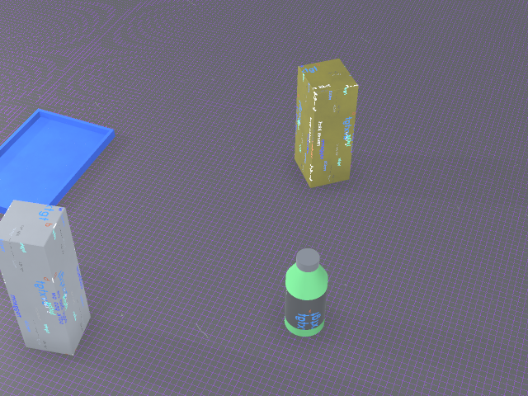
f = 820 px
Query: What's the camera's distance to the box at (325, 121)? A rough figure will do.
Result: 4 ft
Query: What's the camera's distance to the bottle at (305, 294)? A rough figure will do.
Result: 3 ft
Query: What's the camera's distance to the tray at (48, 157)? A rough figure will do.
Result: 5 ft
